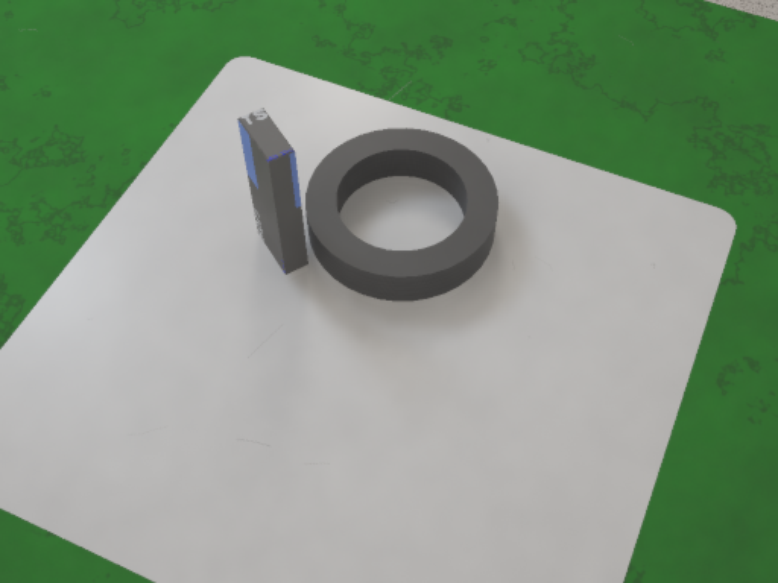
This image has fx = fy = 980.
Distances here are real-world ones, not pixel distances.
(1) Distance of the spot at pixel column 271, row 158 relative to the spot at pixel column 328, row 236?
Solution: 7.7 cm
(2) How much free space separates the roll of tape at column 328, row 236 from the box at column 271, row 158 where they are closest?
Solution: 0.6 cm
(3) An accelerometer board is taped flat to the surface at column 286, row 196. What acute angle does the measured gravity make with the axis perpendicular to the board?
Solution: 90°
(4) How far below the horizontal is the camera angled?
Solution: 56°
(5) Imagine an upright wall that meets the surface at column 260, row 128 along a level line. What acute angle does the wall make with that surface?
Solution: 90°
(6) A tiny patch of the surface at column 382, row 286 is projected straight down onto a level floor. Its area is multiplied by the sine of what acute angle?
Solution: 0°
